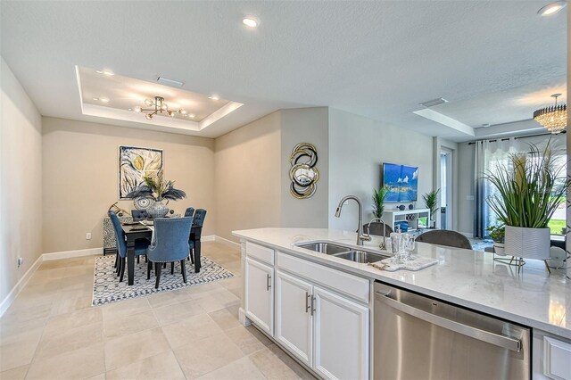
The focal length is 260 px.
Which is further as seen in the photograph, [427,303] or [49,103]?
[49,103]

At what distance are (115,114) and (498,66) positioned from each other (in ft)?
20.1

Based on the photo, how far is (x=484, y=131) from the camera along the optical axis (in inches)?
257

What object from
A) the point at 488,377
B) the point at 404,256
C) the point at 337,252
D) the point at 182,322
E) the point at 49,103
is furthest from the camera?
the point at 49,103

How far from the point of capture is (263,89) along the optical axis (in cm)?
355

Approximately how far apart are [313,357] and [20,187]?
13.8ft

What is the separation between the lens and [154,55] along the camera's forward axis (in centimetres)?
266

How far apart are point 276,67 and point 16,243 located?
151 inches

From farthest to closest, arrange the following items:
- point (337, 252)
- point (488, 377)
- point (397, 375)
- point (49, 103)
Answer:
point (49, 103)
point (337, 252)
point (397, 375)
point (488, 377)

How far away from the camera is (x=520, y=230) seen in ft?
4.47

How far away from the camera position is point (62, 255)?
200 inches

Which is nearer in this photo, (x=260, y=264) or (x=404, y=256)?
(x=404, y=256)

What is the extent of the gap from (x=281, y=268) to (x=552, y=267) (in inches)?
64.7

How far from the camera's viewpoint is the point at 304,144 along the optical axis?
4.39 metres

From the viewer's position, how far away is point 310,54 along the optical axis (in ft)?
8.65

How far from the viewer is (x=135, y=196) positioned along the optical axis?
5.21 meters

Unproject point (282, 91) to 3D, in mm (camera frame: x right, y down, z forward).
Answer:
(-43, -1354, 3613)

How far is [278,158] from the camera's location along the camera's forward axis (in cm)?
452

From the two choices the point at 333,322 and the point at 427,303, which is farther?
the point at 333,322

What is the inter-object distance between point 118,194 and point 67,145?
1.28 metres

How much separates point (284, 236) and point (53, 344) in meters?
2.15

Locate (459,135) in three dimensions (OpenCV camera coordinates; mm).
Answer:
(4280, -1347, 6457)

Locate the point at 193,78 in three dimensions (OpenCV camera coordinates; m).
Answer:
(-1.12, -1.36, 3.20)
